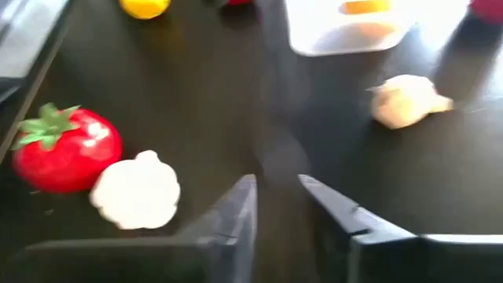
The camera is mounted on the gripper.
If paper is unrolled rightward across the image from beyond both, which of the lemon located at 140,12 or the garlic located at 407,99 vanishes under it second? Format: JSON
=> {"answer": "the garlic"}
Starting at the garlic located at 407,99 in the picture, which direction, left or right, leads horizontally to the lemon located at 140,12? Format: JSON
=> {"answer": "left"}
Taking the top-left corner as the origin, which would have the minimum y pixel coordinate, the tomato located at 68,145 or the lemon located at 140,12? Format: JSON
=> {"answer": "the lemon"}
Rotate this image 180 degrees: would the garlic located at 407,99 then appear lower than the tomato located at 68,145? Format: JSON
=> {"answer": "yes"}
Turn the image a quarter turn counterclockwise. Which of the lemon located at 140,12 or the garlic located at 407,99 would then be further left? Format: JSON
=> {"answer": "the lemon"}
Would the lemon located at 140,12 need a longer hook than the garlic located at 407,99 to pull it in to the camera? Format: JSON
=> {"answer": "yes"}
